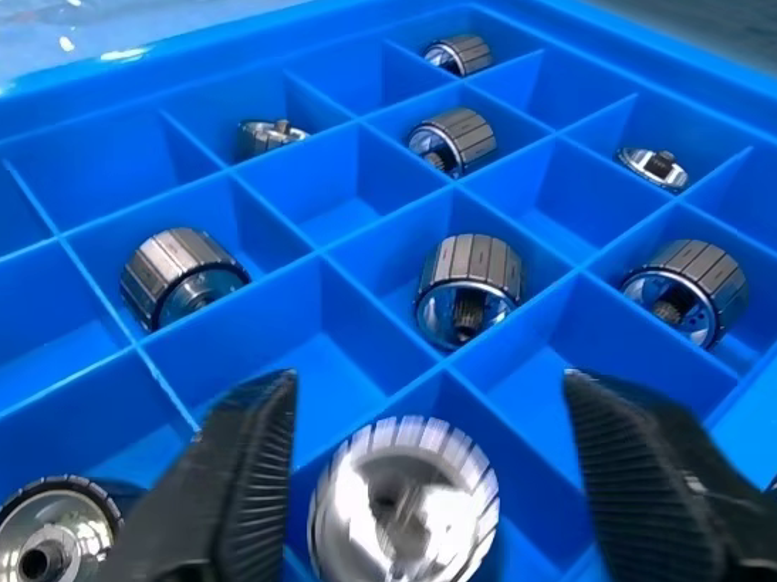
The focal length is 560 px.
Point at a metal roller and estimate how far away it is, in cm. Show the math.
Location: (404, 520)
Opposite edges: (308, 519), (497, 519)
Span in the image = 497 - 308 = 189 px
Actual span ≈ 3.4 cm
Depth = focal length · actual span / span in the image = 560 · 3.4 / 189 = 10.1 cm
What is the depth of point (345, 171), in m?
0.216
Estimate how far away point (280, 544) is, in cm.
8.4
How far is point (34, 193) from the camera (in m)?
0.189
